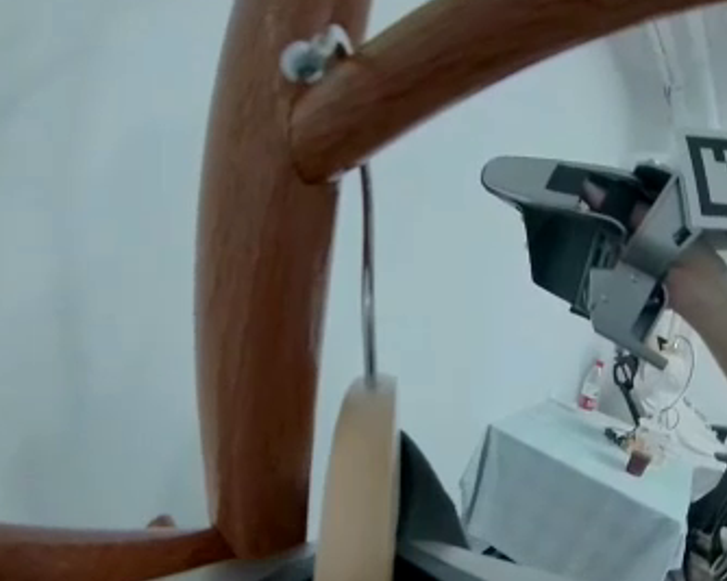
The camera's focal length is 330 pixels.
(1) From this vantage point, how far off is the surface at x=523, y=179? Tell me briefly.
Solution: Close to 230mm.
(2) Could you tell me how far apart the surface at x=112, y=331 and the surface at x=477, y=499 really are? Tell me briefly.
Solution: Looks like 933mm.
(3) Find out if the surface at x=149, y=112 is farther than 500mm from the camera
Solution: No.
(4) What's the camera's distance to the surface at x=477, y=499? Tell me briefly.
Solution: The camera is 765mm from the surface at x=477, y=499.
